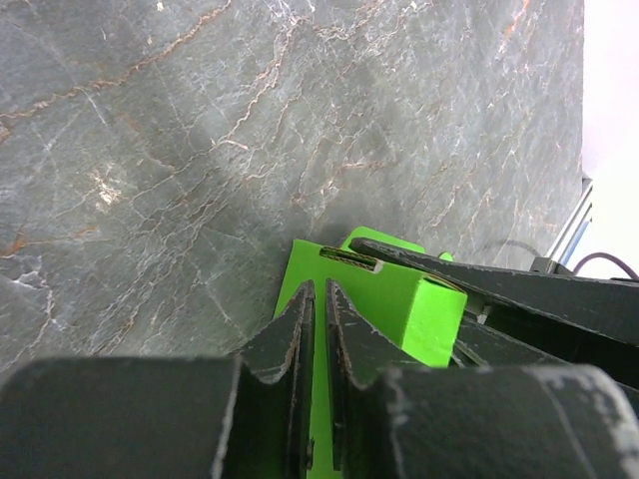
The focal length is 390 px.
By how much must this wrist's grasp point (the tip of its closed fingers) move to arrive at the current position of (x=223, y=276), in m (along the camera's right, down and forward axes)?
(-0.041, -0.004, 0.016)

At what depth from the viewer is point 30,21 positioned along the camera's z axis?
10.9 cm

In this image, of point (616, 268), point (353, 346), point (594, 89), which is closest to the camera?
point (353, 346)

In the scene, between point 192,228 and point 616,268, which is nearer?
point 192,228

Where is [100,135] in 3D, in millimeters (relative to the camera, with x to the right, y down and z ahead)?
(-73, -34, 126)

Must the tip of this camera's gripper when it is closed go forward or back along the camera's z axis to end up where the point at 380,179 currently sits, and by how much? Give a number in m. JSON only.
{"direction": "forward", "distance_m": 0.083}

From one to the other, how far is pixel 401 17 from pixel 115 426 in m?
0.250

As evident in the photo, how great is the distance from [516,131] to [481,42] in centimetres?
10.6

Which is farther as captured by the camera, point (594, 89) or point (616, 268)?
point (616, 268)

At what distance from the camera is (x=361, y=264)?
5.89 inches

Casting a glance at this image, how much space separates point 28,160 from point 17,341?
5.5cm

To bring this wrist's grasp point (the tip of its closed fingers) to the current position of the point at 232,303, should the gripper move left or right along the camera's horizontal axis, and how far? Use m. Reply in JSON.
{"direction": "left", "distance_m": 0.038}

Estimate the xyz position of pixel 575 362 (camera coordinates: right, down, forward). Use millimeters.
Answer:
(90, 44, 139)

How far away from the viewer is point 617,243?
25.29 inches

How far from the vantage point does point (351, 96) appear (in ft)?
0.673

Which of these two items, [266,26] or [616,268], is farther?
[616,268]

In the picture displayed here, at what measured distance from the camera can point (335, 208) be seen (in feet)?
0.683

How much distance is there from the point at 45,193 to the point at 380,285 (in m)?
0.110

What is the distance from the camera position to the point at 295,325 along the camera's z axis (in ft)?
0.326

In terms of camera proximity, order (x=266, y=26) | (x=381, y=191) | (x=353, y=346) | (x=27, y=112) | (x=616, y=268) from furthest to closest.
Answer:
(x=616, y=268)
(x=381, y=191)
(x=266, y=26)
(x=27, y=112)
(x=353, y=346)

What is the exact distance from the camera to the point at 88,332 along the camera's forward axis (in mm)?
131

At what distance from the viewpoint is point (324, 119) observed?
19.4cm

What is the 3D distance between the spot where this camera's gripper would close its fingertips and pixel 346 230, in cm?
7.3

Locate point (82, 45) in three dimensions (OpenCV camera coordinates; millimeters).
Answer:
(-75, -60, 119)

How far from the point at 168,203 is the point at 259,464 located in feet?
0.402

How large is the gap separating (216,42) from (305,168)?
0.066 meters

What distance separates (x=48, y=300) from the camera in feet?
0.400
